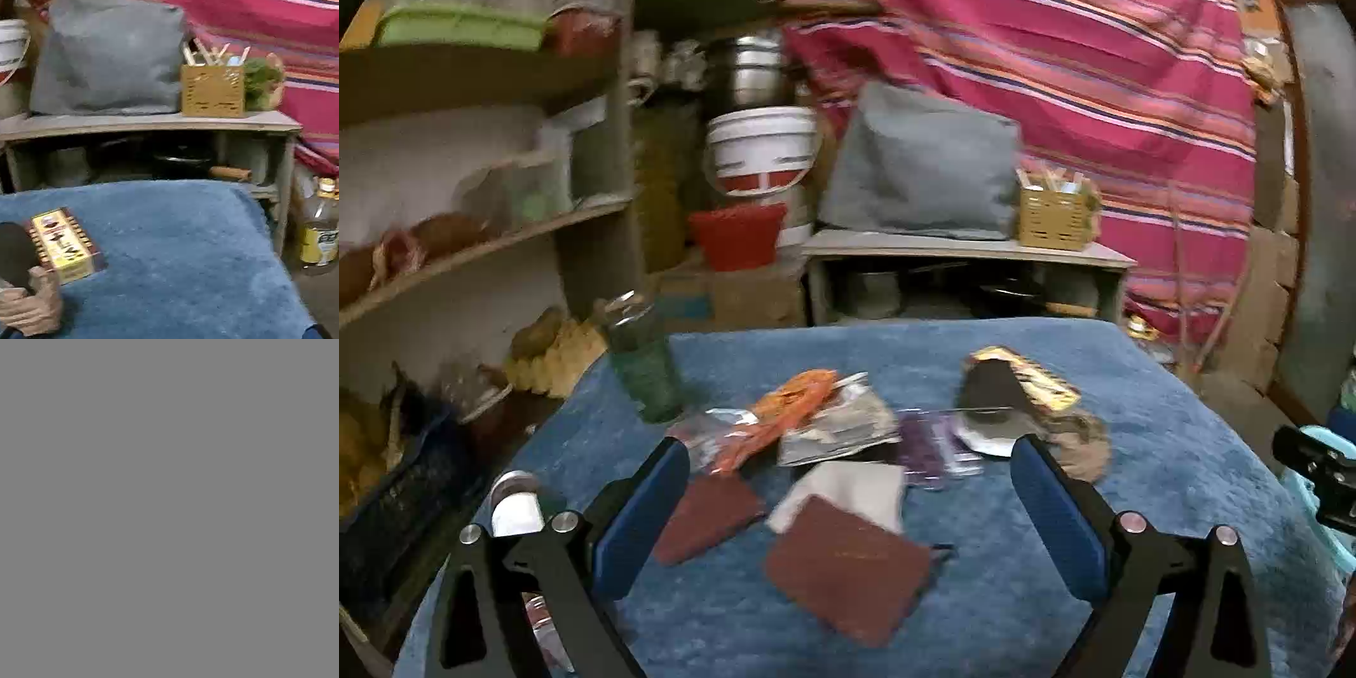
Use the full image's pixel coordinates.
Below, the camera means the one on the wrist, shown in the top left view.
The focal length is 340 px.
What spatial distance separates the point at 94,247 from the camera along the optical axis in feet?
1.06

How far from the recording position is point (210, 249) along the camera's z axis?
0.34 metres

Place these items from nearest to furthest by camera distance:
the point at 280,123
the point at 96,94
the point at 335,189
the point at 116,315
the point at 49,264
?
the point at 116,315, the point at 49,264, the point at 280,123, the point at 96,94, the point at 335,189

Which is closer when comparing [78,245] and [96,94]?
[78,245]

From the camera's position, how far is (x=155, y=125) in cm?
76.5

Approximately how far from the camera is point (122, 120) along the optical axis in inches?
32.16

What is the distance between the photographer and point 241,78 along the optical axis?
2.538 ft

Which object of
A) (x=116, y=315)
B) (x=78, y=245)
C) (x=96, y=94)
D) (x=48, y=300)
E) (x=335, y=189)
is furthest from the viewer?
(x=335, y=189)

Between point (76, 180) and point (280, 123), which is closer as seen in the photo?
point (280, 123)

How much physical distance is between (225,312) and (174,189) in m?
0.25

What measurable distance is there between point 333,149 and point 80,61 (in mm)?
963

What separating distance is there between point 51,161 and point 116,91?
273 mm

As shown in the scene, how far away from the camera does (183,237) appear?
0.36m

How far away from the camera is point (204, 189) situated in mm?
476

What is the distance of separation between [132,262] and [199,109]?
1.797 ft

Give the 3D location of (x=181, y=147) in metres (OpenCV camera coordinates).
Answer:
(0.033, -0.059, 0.898)

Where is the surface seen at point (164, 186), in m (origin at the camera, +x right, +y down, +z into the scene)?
(-0.007, 0.025, 0.487)

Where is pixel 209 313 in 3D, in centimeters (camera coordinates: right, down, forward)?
(3.3, 11.5, 25.1)

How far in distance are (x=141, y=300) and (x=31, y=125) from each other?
71.4cm

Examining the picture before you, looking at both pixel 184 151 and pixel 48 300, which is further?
pixel 184 151

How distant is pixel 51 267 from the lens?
0.29m

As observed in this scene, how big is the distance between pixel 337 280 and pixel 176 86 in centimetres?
82.7

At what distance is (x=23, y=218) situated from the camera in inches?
16.38
